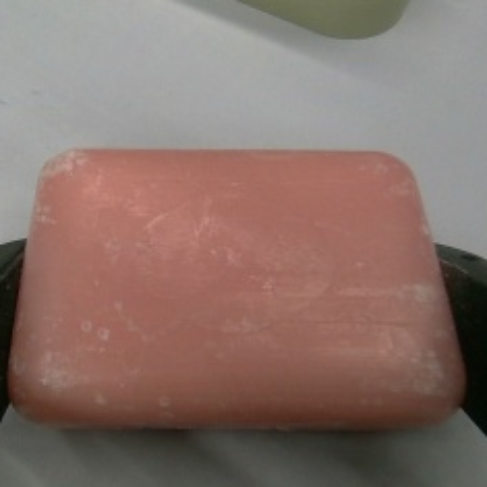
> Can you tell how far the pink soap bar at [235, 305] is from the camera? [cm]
The depth is 7.0 cm.
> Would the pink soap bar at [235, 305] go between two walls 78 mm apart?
yes
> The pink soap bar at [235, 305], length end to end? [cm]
It measures roughly 6.9 cm.
